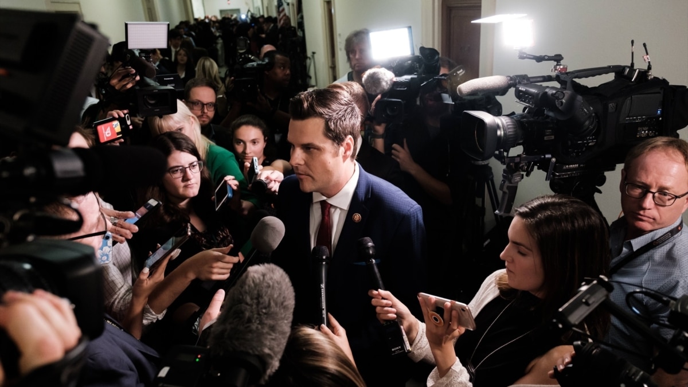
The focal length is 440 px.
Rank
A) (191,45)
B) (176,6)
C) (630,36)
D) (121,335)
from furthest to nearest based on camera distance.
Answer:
(176,6), (191,45), (630,36), (121,335)

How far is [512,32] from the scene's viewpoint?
7.16 ft

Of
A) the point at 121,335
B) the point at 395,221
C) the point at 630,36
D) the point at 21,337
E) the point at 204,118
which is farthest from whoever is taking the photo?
the point at 204,118

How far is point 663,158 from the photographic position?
151 centimetres

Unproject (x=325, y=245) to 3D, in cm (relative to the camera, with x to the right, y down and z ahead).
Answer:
(-7, 20, 167)

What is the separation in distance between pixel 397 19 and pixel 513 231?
438 cm

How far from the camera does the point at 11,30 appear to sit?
50 cm

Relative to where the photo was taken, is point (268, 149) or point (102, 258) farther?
point (268, 149)

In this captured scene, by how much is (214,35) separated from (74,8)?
492 cm

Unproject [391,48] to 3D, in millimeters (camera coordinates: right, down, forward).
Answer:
(389, -1194, 3592)

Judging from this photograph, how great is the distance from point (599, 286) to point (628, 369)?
0.46 feet

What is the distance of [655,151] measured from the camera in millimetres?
1527

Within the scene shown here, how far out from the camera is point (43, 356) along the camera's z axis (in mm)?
440

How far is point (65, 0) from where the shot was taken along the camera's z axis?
622 cm

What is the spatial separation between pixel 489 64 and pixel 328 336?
3096 millimetres

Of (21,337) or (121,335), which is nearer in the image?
(21,337)

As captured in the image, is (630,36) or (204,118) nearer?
(630,36)

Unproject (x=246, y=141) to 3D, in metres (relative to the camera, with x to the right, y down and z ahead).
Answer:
(-0.60, -0.32, 2.68)

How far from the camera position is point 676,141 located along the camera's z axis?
5.05ft

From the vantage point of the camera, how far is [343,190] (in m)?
1.65

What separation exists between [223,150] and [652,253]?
6.66 ft

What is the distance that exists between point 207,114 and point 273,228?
194 centimetres

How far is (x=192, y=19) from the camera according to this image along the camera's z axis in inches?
635
